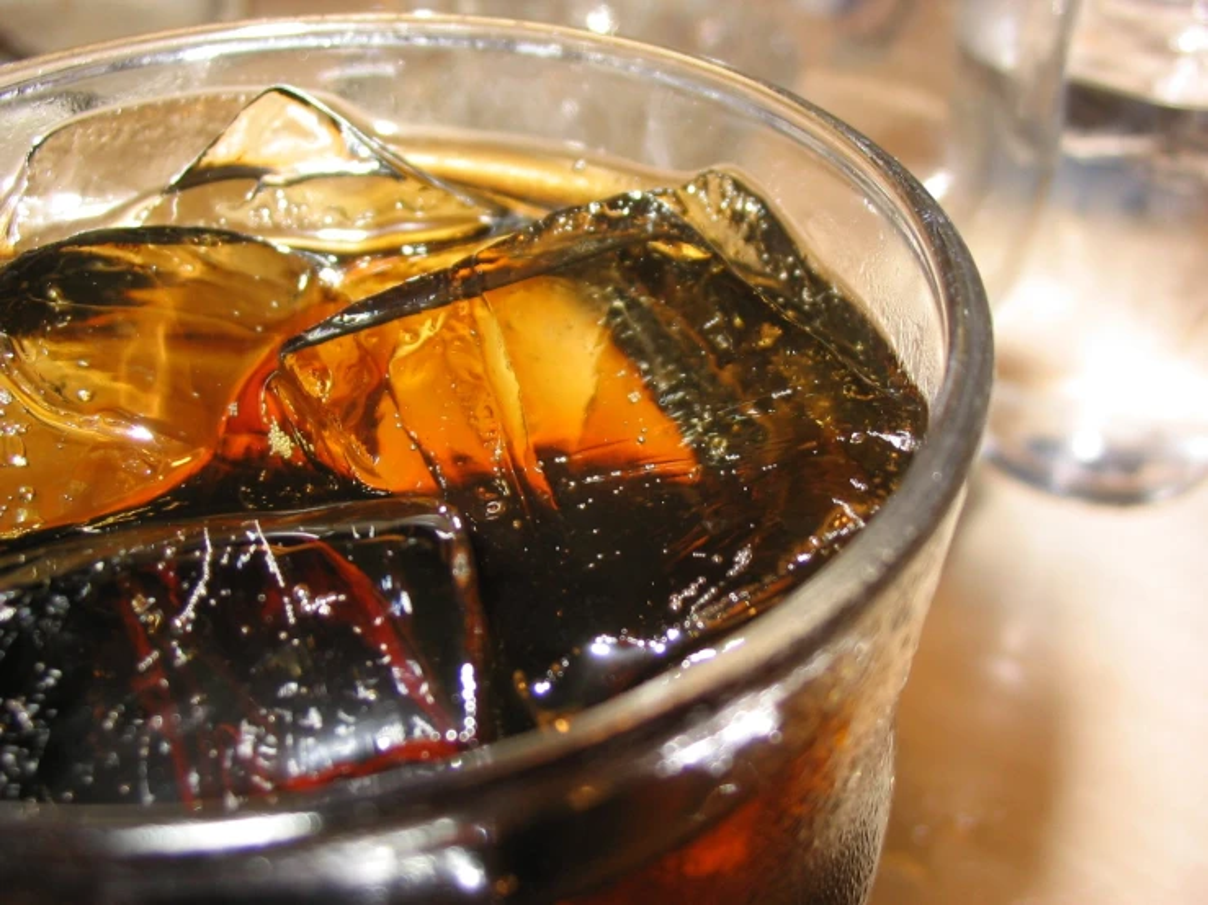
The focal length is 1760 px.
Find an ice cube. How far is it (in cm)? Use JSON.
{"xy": [618, 427], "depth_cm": 10.5}
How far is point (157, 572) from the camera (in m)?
0.092
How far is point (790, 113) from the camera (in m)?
0.113
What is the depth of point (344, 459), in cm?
10.6
